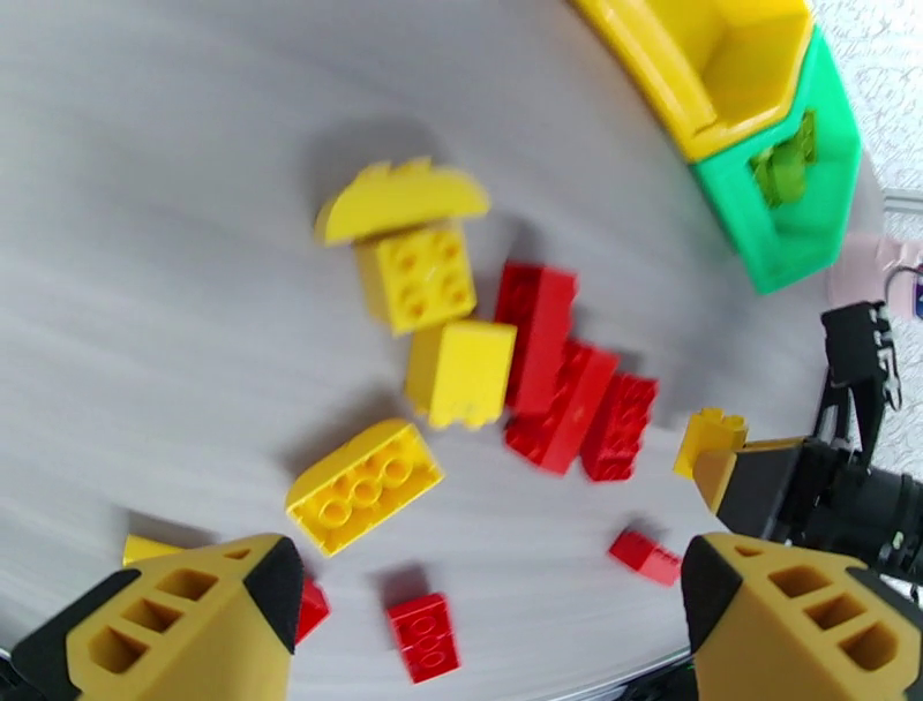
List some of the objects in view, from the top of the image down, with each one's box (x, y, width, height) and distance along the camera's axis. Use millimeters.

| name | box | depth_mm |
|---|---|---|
| yellow plastic bin | [571, 0, 242, 163] | 260 |
| lime green toy block | [692, 28, 169, 266] | 298 |
| lime green toy block | [750, 110, 66, 99] | 278 |
| red toy block | [495, 261, 83, 154] | 203 |
| red toy block | [505, 339, 113, 136] | 221 |
| red toy block | [580, 372, 79, 110] | 259 |
| red toy block | [609, 529, 73, 58] | 288 |
| red toy block | [295, 578, 35, 67] | 185 |
| red toy block | [388, 594, 72, 90] | 221 |

